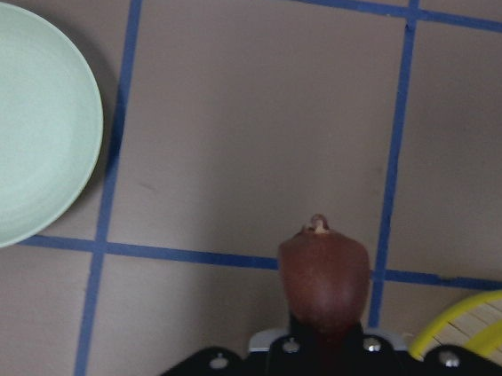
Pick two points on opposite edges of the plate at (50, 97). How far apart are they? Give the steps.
Actual size ≈ 15.7 cm
Edge pixels: (51, 25), (51, 223)
Size in pixels = 223 - 25 = 198 px
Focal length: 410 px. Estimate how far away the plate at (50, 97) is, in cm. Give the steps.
Distance = focal length * actual size / size in pixels = 410 * 15.7 / 198 = 32.5 cm
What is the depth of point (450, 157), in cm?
37.3
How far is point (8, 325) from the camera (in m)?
0.339
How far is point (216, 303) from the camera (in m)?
0.352
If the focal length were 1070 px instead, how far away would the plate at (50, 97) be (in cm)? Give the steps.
Distance = focal length * actual size / size in pixels = 1070 * 15.7 / 198 = 84.8 cm
